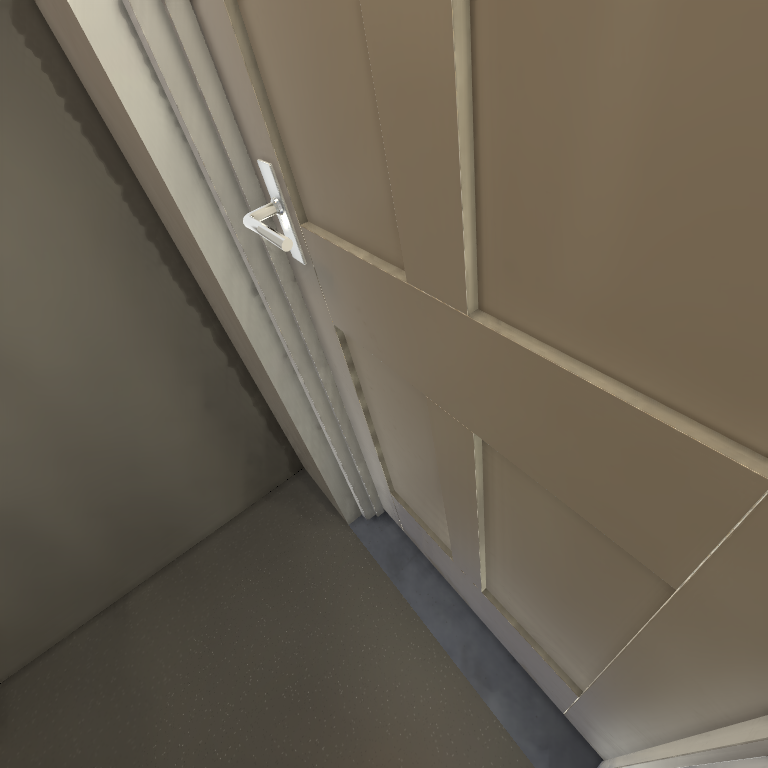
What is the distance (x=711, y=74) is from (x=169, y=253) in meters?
0.97

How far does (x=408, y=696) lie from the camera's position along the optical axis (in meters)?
1.02

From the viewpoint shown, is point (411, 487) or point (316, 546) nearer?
point (411, 487)

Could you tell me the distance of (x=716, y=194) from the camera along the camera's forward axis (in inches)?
7.73

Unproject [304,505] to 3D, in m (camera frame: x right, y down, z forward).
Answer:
(-0.271, 0.414, 1.433)

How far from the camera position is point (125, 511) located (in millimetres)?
1176

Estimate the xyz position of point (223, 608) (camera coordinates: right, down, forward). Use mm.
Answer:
(-475, 664, 1243)

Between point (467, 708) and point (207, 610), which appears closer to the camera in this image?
point (467, 708)

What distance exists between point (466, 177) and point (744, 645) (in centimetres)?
42.1

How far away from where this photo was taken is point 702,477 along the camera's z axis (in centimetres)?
27.5

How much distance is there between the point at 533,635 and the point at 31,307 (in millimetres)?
1178

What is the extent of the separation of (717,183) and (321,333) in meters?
0.68

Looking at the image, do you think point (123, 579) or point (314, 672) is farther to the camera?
point (123, 579)

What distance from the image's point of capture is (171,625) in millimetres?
1236

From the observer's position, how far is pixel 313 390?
921 mm

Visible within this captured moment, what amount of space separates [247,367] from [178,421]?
23.3 cm

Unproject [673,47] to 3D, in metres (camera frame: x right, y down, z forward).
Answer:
(0.124, -0.144, 0.180)

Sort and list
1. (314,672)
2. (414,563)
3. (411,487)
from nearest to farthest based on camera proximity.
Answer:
(411,487) → (314,672) → (414,563)

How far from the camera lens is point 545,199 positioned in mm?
271

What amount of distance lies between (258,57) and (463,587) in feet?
3.60

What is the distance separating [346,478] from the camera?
46.81 inches

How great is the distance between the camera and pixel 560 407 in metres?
0.35

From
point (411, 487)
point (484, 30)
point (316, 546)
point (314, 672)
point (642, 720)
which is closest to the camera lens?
point (484, 30)
